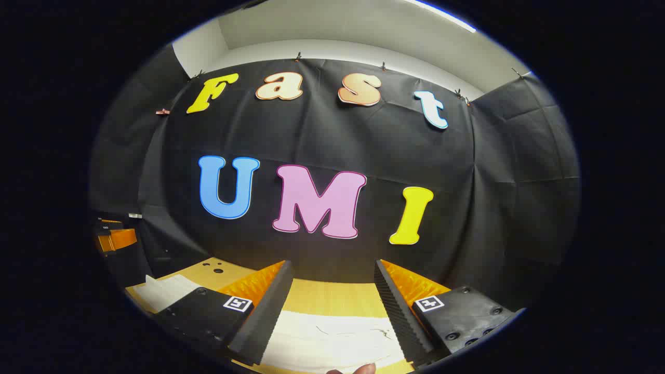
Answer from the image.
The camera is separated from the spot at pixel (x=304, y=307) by 493 millimeters.
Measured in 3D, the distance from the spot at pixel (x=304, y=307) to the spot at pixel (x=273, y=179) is 605 millimeters.
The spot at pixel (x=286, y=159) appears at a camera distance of 651 millimeters.
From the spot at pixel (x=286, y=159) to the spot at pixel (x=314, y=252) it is 467 millimeters.
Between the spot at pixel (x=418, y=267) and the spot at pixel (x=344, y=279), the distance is 401 millimeters.
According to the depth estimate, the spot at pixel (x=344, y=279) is 715 millimeters from the camera.
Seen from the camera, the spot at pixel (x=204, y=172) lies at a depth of 617 millimeters.
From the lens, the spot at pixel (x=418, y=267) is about 716 millimeters away.
